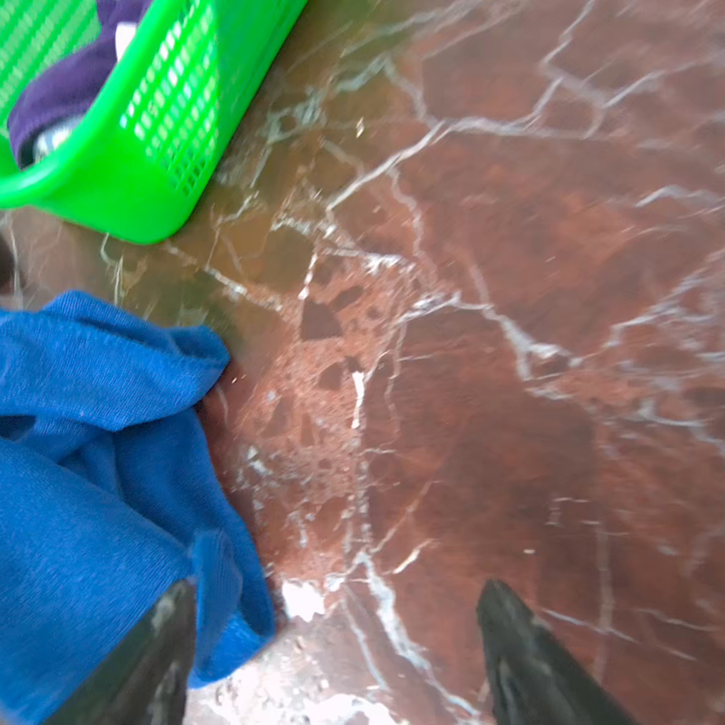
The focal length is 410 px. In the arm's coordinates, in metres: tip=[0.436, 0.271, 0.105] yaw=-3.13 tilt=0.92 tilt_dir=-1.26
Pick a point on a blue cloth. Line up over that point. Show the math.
Blue cloth: at (27, 532)
Going straight down, the gripper lands at: (405, 575)
Offset right in the image ≈ -0.126 m
Offset up in the image ≈ 0.015 m
Image right, in the arm's axes = (cos(yaw), sin(yaw)) = (cos(-3.13), sin(-3.13)) = (-1.000, -0.012)
Image up, in the arm's axes = (-sin(yaw), cos(yaw)) = (0.012, -1.000)
Move = offset right × image right + offset up × image up = -0.126 × (-1.000, -0.012) + 0.015 × (0.012, -1.000) = (0.126, -0.013) m
New position = tip + move = (0.436, 0.271) + (0.126, -0.013) = (0.562, 0.258) m
Distance to move = √(0.126² + (-0.013)²) = 0.127 m
Lined up before moving (within 0.02 m)? 0.127 ≥ 0.02, so no
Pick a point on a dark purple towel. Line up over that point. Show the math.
Dark purple towel: at (59, 96)
Going straight down, the gripper lands at: (405, 575)
Offset right in the image ≈ -0.179 m
Offset up in the image ≈ 0.251 m
Image right, in the arm's axes = (cos(yaw), sin(yaw)) = (cos(-3.13), sin(-3.13)) = (-1.000, -0.012)
Image up, in the arm's axes = (-sin(yaw), cos(yaw)) = (0.012, -1.000)
Move = offset right × image right + offset up × image up = -0.179 × (-1.000, -0.012) + 0.251 × (0.012, -1.000) = (0.182, -0.249) m
New position = tip + move = (0.436, 0.271) + (0.182, -0.249) = (0.618, 0.022) m
Distance to move = √(0.182² + (-0.249)²) = 0.308 m
Lined up before moving (within 0.02 m)? 0.308 ≥ 0.02, so no
